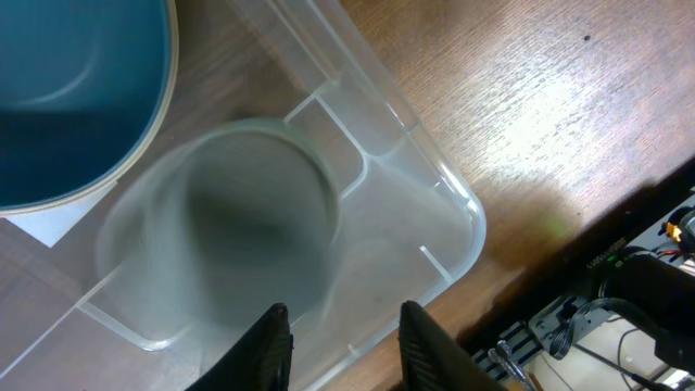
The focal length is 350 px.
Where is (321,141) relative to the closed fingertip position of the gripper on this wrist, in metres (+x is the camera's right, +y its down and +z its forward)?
(-0.019, -0.075, 0.174)

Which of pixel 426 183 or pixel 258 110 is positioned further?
pixel 426 183

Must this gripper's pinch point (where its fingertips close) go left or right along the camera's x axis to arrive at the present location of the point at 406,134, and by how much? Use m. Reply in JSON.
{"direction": "right", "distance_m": 0.047}

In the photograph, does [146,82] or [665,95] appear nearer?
[146,82]

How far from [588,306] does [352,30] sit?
33.0cm

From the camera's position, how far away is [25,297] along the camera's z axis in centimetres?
26.2

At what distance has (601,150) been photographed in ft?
1.058

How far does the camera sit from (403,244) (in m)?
0.313

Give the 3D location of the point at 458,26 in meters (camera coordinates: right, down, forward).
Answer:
(0.082, -0.127, 0.261)

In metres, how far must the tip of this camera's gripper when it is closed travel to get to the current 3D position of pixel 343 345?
0.264

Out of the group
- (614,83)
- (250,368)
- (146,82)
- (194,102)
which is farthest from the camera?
(614,83)

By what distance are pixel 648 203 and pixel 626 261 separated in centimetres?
7.3

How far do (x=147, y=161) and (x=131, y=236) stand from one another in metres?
0.060

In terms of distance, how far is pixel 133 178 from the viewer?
0.249 meters

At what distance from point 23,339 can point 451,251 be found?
1.171 feet

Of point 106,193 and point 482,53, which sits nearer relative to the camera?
point 106,193

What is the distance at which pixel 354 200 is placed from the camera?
0.290 meters

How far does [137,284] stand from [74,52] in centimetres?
16.9

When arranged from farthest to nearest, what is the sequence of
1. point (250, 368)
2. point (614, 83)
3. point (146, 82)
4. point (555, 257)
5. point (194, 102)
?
point (555, 257), point (614, 83), point (194, 102), point (146, 82), point (250, 368)

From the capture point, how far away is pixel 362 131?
0.273 meters

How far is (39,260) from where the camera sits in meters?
0.255

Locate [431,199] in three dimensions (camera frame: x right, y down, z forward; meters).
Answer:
(0.071, 0.002, 0.304)

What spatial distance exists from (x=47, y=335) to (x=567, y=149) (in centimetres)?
46.2

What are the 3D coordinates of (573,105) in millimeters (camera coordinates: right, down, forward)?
(195, -78, 302)

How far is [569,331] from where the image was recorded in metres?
0.348

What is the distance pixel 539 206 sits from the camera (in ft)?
1.081

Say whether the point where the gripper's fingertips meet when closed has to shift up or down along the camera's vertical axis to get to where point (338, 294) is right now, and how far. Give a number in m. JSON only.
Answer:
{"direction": "down", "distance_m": 0.054}
